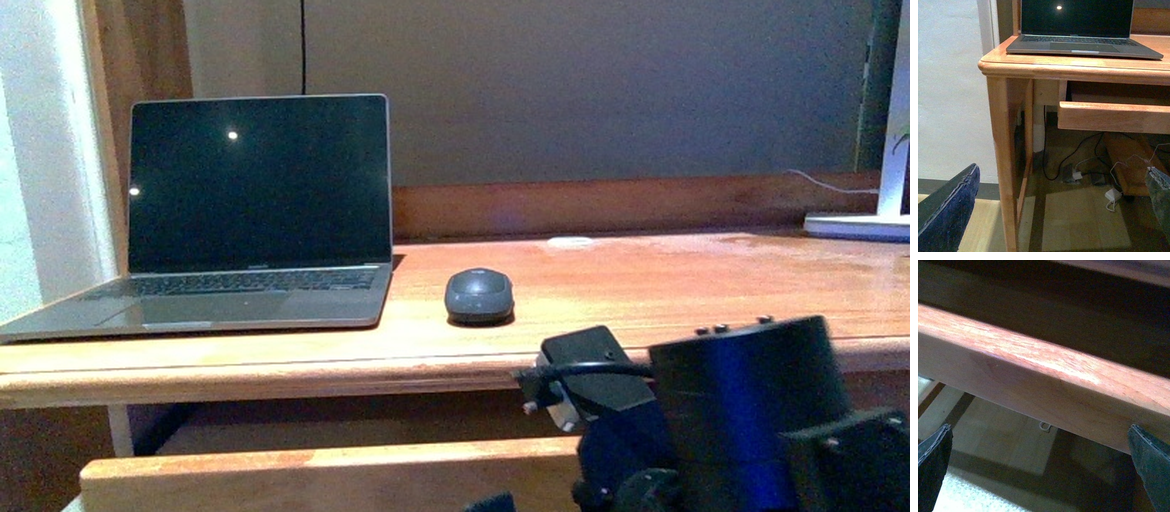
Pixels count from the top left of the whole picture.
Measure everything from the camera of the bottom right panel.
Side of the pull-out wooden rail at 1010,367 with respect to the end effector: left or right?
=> Left.
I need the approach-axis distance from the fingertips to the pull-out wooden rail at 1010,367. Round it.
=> Around 2 centimetres.
